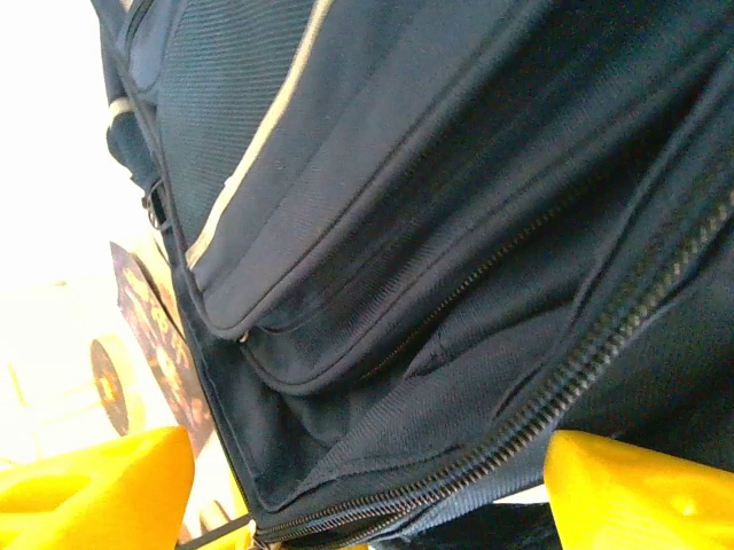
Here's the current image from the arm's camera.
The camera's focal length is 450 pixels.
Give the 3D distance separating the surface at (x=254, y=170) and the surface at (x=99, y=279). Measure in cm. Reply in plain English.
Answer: Going straight from the surface at (x=254, y=170) to the surface at (x=99, y=279) covers 57 centimeters.
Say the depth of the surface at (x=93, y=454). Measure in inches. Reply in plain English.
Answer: In this image, the depth of the surface at (x=93, y=454) is roughly 3 inches.
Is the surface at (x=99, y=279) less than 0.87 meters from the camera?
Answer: Yes.
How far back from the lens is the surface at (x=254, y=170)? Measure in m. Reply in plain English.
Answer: Measured from the camera, the surface at (x=254, y=170) is 0.17 meters away.
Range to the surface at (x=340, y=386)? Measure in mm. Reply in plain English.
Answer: Looking through the camera, the surface at (x=340, y=386) is about 165 millimeters away.
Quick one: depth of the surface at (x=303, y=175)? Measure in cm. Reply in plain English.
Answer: Relative to the camera, the surface at (x=303, y=175) sits at a depth of 15 centimeters.
